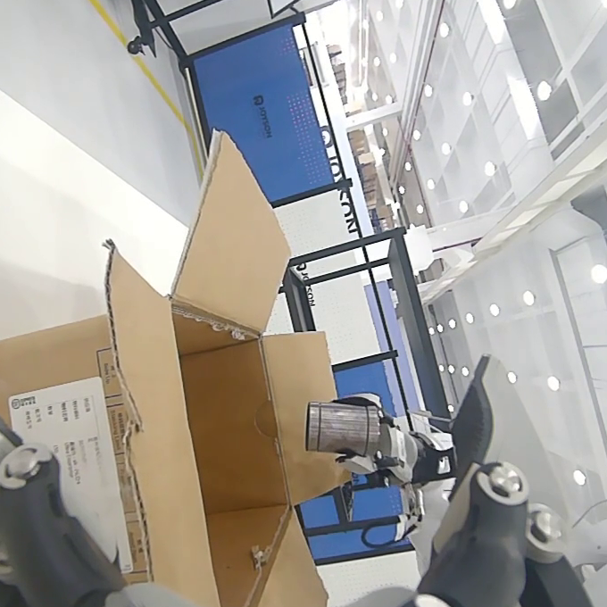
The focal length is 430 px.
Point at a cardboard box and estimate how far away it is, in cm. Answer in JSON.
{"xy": [208, 398], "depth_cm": 58.2}
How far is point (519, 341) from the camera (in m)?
5.744
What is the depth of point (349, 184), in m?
3.528
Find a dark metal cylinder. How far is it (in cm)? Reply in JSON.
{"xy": [335, 428], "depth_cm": 43.9}
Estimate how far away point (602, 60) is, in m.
3.687
